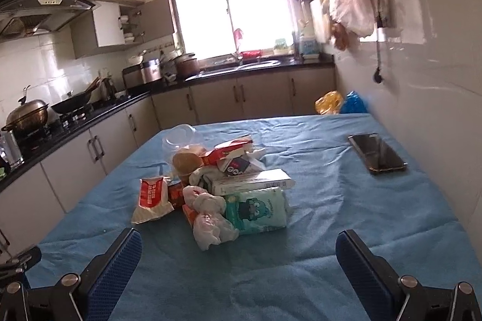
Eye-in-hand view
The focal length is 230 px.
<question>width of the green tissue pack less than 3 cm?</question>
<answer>No.</answer>
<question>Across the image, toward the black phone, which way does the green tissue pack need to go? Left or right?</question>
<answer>right</answer>
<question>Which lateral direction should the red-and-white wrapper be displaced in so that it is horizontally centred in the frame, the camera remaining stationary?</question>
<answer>right</answer>
